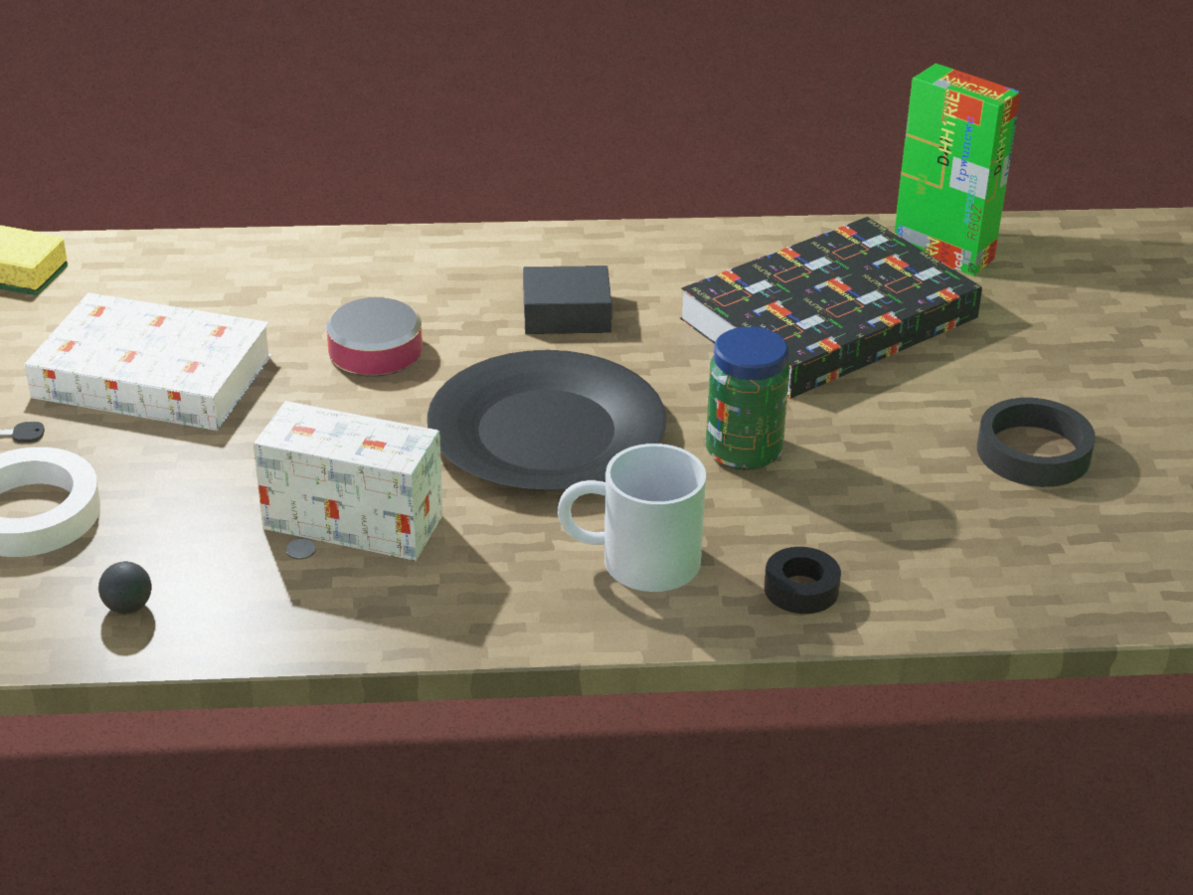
**When you look at this photo, can you tell me which of the two, the coin at (300, 549) or pixel (1121, 853), is positioned farther away from the camera that took it?
A: pixel (1121, 853)
B: the coin at (300, 549)**
A: pixel (1121, 853)

**From the viewpoint of this shot, is the book at (149, 361) under 0.7 m away?
A: No
B: Yes**
A: No

**Which object, pixel (1138, 248) or the ball at (124, 587), has more distance to the camera?
A: the ball at (124, 587)
B: pixel (1138, 248)**
B: pixel (1138, 248)

**For this image, determine the depth of pixel (238, 321).
A: 1.76 m
B: 3.10 m
C: 5.45 m
D: 1.00 m**
A: 1.76 m

